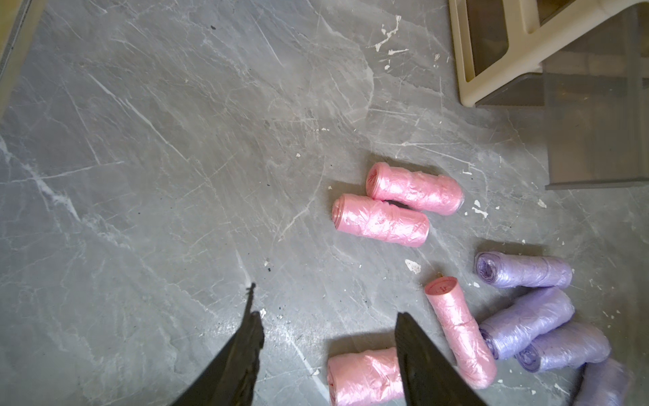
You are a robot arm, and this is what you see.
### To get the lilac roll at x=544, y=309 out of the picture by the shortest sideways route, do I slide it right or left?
right

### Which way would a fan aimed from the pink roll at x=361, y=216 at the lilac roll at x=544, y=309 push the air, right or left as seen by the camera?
right

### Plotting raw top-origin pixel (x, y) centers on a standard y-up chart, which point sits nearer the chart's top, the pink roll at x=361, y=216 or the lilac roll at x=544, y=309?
the lilac roll

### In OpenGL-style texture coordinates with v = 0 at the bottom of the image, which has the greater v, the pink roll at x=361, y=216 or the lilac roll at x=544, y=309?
the pink roll

